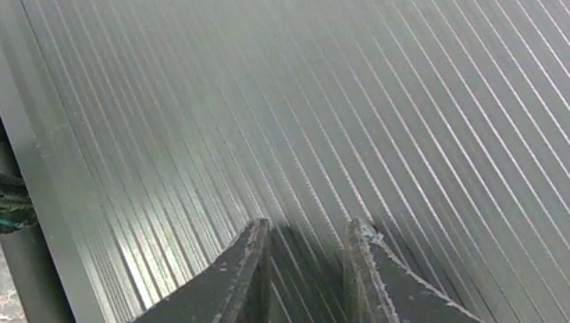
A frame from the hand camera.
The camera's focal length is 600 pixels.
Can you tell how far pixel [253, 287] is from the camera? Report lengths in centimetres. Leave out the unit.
10.6
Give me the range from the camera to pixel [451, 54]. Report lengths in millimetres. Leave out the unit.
160
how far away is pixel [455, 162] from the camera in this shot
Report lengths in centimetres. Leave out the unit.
15.2
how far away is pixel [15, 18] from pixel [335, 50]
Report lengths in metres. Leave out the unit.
0.097
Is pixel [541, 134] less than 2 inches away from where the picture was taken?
No
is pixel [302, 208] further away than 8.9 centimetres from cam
Yes
